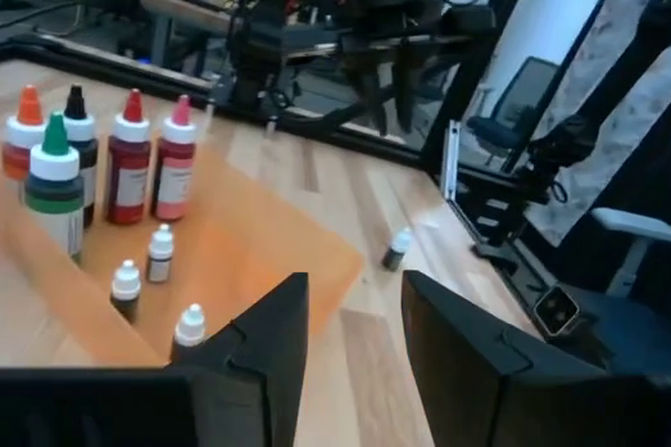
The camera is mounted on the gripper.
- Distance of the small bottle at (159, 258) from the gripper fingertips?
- 25.8 cm.
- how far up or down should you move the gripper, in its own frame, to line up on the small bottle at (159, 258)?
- 8.5 cm down.
